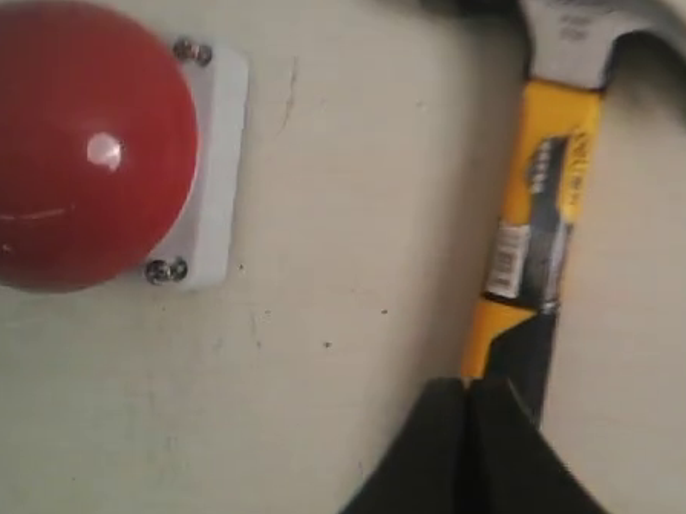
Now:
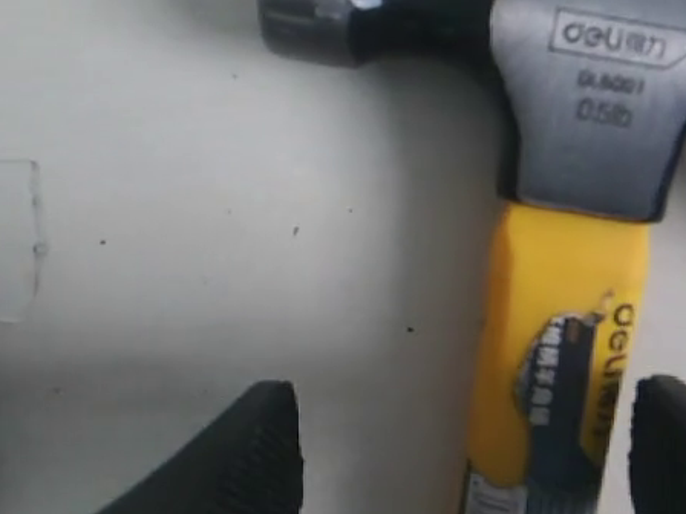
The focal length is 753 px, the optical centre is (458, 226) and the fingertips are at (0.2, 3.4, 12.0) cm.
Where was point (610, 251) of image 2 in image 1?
[576, 105]
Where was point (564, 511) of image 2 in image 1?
[546, 243]
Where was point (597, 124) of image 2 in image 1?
[570, 41]
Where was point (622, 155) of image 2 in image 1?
[582, 55]
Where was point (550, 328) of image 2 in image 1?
[544, 142]
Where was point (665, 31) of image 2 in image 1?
out of view
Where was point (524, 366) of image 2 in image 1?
[529, 162]
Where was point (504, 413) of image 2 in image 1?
[518, 187]
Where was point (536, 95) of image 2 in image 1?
[540, 26]
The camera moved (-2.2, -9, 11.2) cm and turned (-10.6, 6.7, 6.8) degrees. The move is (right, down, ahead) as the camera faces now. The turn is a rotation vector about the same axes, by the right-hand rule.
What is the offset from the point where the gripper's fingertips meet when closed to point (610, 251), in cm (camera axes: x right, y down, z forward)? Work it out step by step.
Match in image 1: (576, 105)
Lens distortion: small
Corrected for the turn = (576, 105) rotated by (10.6, -6.7, -6.8) degrees = (466, -50)
Parallax in y = -50 - 251 = -301 px
Pixels from centre = -50 - 226 = -276 px
Depth = (focal length * move down - pixels from centre * move ahead) / parallax = (753 * (-9) - (-276) * 11.2) / (-301) = (-6777 - (-3091.2)) / (-301) = -3685.8 / (-301) = 12.2 cm
Right of the camera = (x - centre x) * depth / focal length = (610 - 458) * 12.2 / 753 = 2.5 cm
Down from the camera = (y - centre y) * depth / focal length = (251 - 226) * 12.2 / 753 = 0.4 cm
From the fingertips = (right, down, depth) - fingertips = (2.5, 0.4, 12.2) - (0.2, 3.4, 12.0) = (2.3, -3.0, 0.2) cm
Between the fingers? no
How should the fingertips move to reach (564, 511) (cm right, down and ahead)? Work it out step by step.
Match in image 1: (546, 243)
Lens distortion: small
Corrected for the turn = (546, 243) rotated by (10.6, -6.7, -6.8) degrees = (451, 98)
Parallax in y = 98 - 511 = -413 px
Pixels from centre = 98 - 226 = -128 px
Depth = (focal length * move down - pixels from centre * move ahead) / parallax = (753 * (-9) - (-128) * 11.2) / (-413) = (-6777 - (-1433.6)) / (-413) = -5343.4 / (-413) = 12.9 cm
Right of the camera = (x - centre x) * depth / focal length = (564 - 458) * 12.9 / 753 = 1.8 cm
Down from the camera = (y - centre y) * depth / focal length = (511 - 226) * 12.9 / 753 = 4.9 cm
From the fingertips = (right, down, depth) - fingertips = (1.8, 4.9, 12.9) - (0.2, 3.4, 12.0) = (1.6, 1.5, 0.9) cm
Between the fingers? maybe
